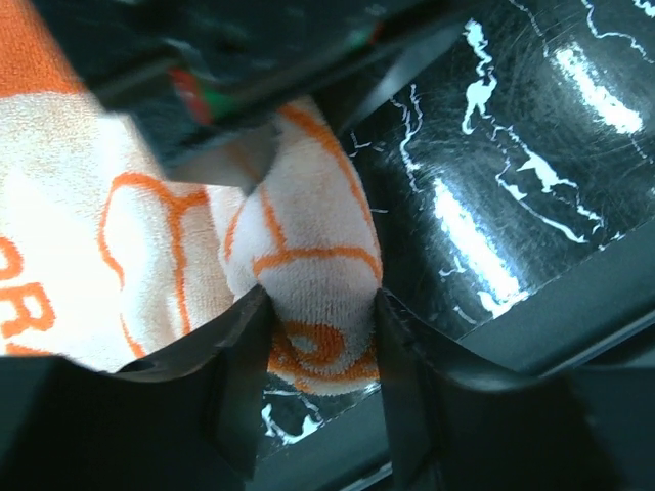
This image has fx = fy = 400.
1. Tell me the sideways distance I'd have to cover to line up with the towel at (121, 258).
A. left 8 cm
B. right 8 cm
A.
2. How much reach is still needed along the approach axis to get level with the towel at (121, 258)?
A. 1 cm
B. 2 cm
B.
